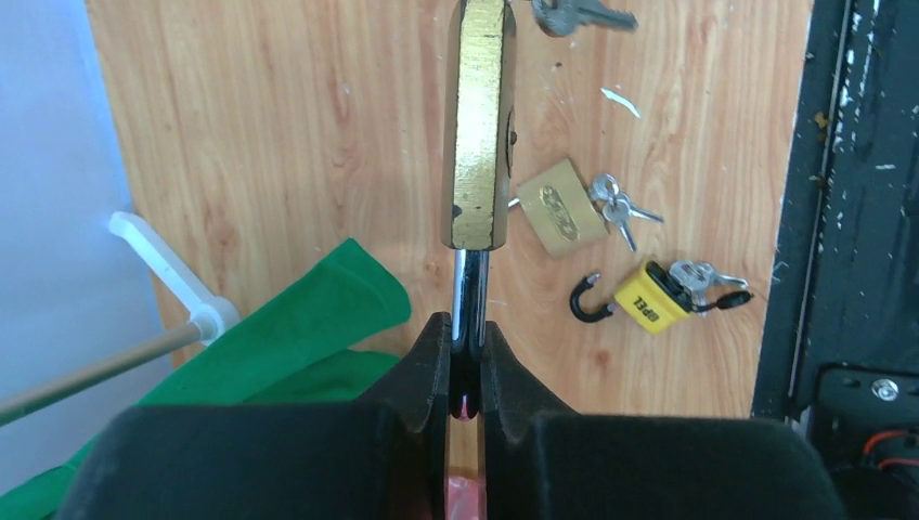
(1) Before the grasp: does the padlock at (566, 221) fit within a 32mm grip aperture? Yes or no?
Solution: no
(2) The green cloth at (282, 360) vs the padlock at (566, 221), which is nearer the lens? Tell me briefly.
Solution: The green cloth is nearer.
